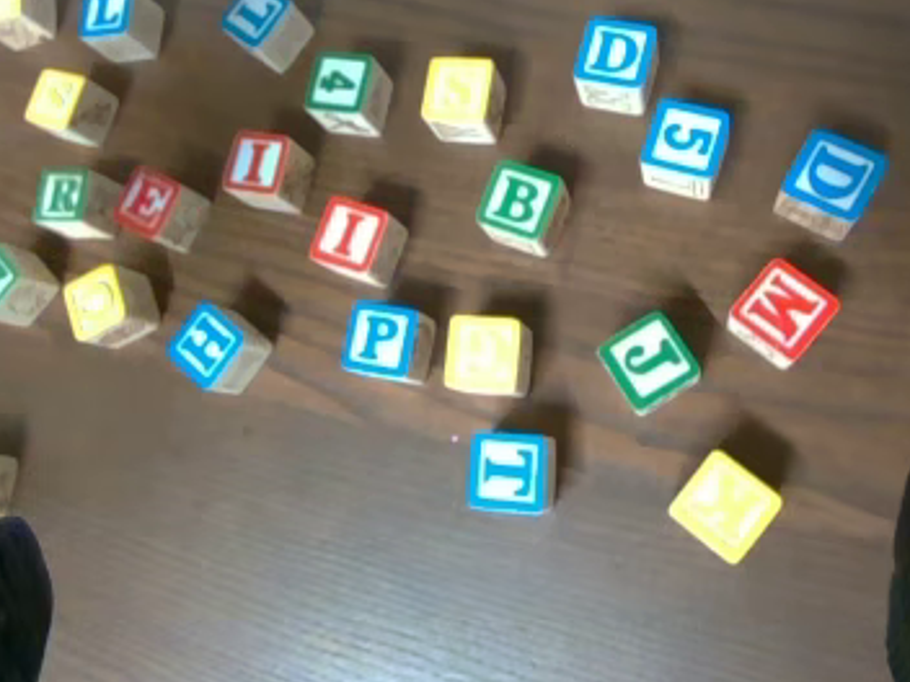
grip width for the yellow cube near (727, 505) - 0.030 m
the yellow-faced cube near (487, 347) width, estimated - 0.033 m
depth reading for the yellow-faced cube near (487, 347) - 0.346 m
